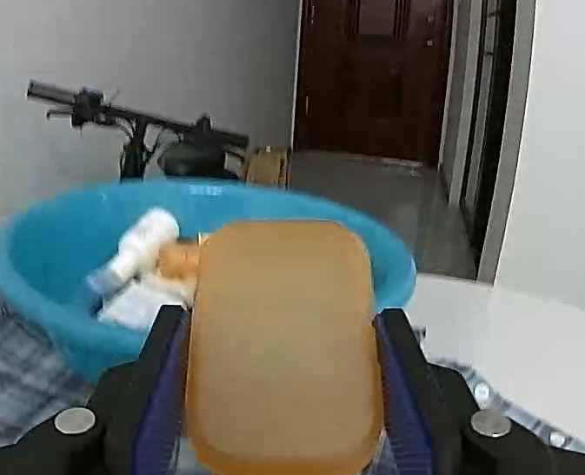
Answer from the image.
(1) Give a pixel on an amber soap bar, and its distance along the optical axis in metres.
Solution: [282, 349], 0.11 m
